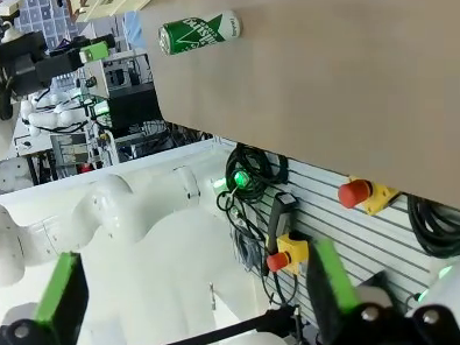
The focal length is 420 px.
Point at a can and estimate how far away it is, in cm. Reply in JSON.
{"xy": [181, 36], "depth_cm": 64.5}
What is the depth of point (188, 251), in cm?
217.2
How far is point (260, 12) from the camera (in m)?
0.596
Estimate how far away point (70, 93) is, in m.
3.689
